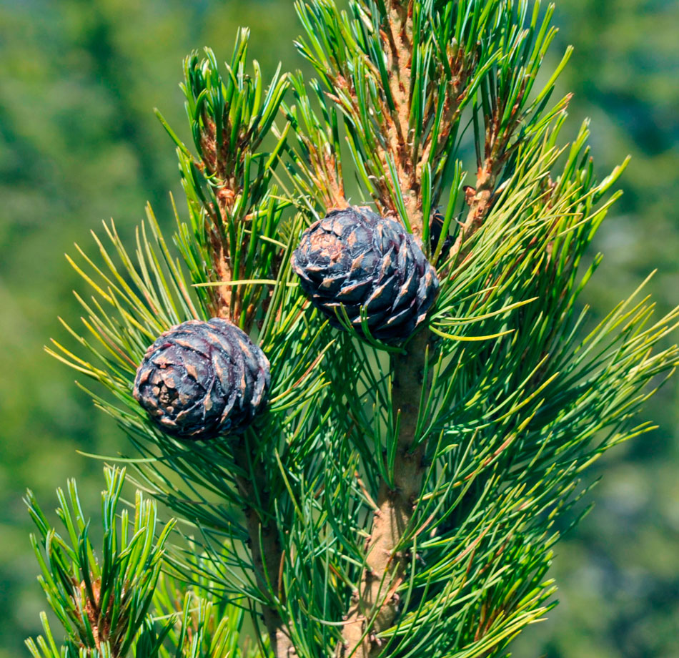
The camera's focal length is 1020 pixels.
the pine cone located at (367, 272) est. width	5.1 cm
